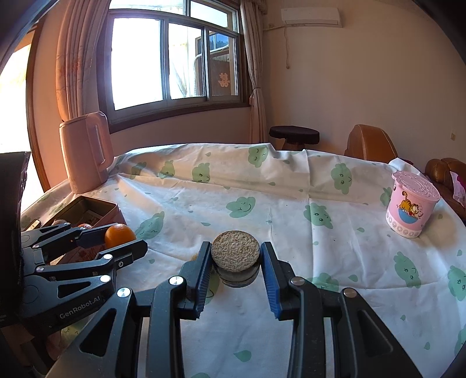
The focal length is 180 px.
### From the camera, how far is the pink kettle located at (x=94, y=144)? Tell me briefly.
Looks like 36.4 centimeters.

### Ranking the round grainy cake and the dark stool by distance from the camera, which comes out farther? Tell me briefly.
Looks like the dark stool.

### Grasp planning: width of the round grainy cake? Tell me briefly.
About 3.0 centimeters across.

